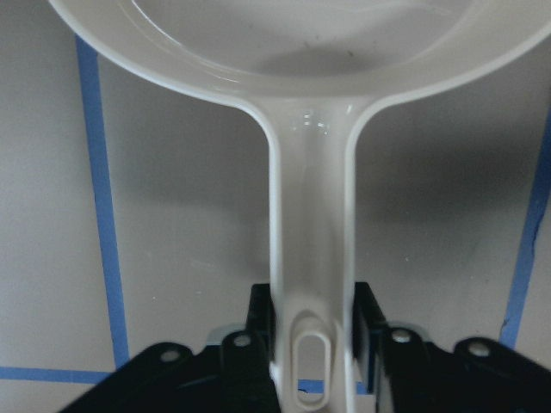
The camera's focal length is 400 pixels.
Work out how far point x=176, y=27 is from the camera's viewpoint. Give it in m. It's roughly 0.191 meters from the lens.
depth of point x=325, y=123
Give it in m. Point x=325, y=123 sits about 0.152 meters away.
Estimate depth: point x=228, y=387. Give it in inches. Approximately 3.2 inches.
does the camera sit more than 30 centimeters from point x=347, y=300 nope
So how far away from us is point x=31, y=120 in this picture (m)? Somewhere near 0.213 meters.
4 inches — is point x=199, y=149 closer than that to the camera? nope
